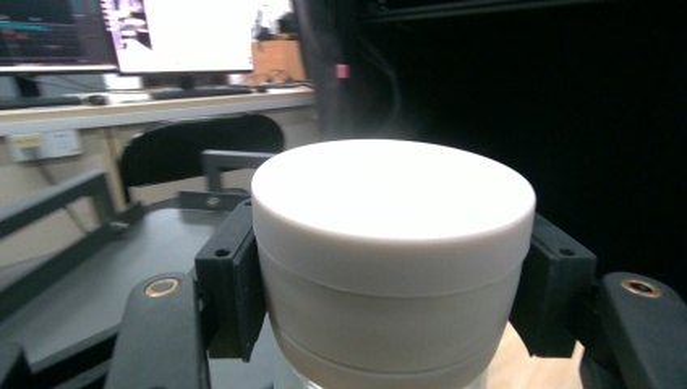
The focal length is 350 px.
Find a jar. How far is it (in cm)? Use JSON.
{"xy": [392, 243], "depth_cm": 5.5}
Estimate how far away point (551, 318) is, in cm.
7.3
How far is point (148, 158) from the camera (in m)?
0.775
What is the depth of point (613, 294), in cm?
6.2
